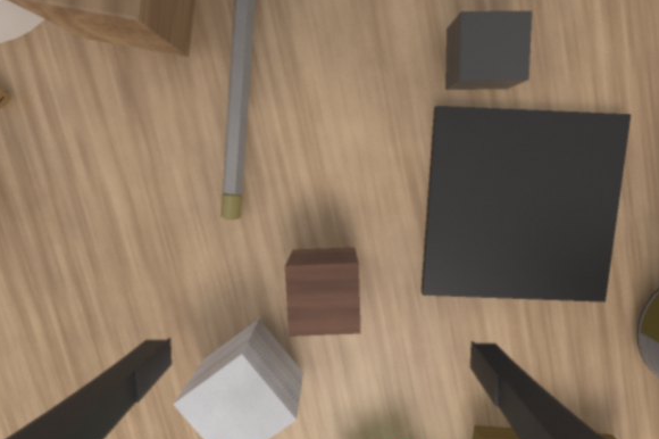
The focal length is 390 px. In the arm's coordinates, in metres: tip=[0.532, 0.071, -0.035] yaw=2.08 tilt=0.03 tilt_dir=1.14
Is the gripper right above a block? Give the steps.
Block: at (323, 292)
Going straight down, the gripper lands at: (325, 294)
Offset right in the picture ~ -0.001 m
Offset up in the picture ~ 0.000 m
Picture right, in the arm's axes = (cos(yaw), sin(yaw)) = (cos(2.08), sin(2.08)) = (-0.487, 0.873)
Picture up, in the arm's axes = (-sin(yaw), cos(yaw)) = (-0.873, -0.487)
Move = offset right * picture right + offset up * picture up = -0.001 * (-0.487, 0.873) + 0.000 * (-0.873, -0.487) = (0.000, -0.001) m
Goal = tip + move = (0.532, 0.071) + (0.000, -0.001) = (0.532, 0.070) m
Distance to move = sqrt(0.000**2 + (-0.001)**2) = 0.001 m
Lined up (within 0.02 m)? 0.001 < 0.02, so yes
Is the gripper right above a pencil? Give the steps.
Pencil: at (239, 89)
Going straight down, the gripper lands at: (325, 294)
Offset right in the picture ~ -0.041 m
Offset up in the picture ~ 0.092 m
Picture right, in the arm's axes = (cos(yaw), sin(yaw)) = (cos(2.08), sin(2.08)) = (-0.487, 0.873)
Picture up, in the arm's axes = (-sin(yaw), cos(yaw)) = (-0.873, -0.487)
Move = offset right * picture right + offset up * picture up = -0.041 * (-0.487, 0.873) + 0.092 * (-0.873, -0.487) = (-0.060, -0.081) m
Goal = tip + move = (0.532, 0.071) + (-0.060, -0.081) = (0.472, -0.010) m
Distance to move = sqrt((-0.060)**2 + (-0.081)**2) = 0.101 m
Lined up (within 0.02 m)? 0.101 >= 0.02, so no
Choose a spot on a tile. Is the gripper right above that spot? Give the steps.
Tile: at (523, 203)
Going straight down, the gripper lands at: (325, 294)
Offset right in the picture ~ 0.099 m
Offset up in the picture ~ 0.038 m
Picture right, in the arm's axes = (cos(yaw), sin(yaw)) = (cos(2.08), sin(2.08)) = (-0.487, 0.873)
Picture up, in the arm's axes = (-sin(yaw), cos(yaw)) = (-0.873, -0.487)
Move = offset right * picture right + offset up * picture up = 0.099 * (-0.487, 0.873) + 0.038 * (-0.873, -0.487) = (-0.081, 0.068) m
Goal = tip + move = (0.532, 0.071) + (-0.081, 0.068) = (0.451, 0.139) m
Distance to move = sqrt((-0.081)**2 + 0.068**2) = 0.106 m
Lined up (within 0.02 m)? 0.106 >= 0.02, so no
